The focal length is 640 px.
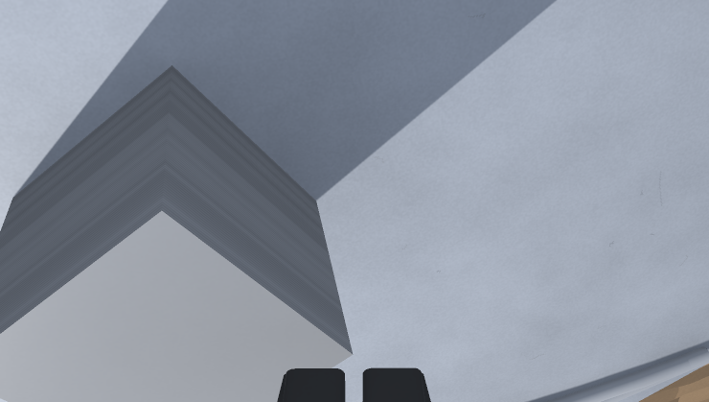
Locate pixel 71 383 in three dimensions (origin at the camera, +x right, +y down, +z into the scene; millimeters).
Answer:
(-49, 31, 111)

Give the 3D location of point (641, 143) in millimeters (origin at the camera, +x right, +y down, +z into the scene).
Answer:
(74, -15, 167)

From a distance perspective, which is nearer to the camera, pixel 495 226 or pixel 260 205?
pixel 260 205

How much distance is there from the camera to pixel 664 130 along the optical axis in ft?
0.544

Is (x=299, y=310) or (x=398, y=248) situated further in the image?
(x=398, y=248)

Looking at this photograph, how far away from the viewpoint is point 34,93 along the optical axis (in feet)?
0.421

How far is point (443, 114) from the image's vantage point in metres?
0.150

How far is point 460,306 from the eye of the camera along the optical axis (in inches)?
7.58

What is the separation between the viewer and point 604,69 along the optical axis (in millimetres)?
151

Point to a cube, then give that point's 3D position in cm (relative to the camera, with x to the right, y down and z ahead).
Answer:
[155,276], at (-3.1, 1.2, 10.0)

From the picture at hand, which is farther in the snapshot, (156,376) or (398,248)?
(398,248)

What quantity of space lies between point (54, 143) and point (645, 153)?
5.66 inches

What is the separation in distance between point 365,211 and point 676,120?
0.083 metres

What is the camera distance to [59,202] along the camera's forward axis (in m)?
0.121

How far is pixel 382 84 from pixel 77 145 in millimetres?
67

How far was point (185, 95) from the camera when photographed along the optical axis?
126mm

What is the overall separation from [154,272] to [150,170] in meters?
0.017

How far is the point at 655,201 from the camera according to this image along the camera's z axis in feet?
0.594
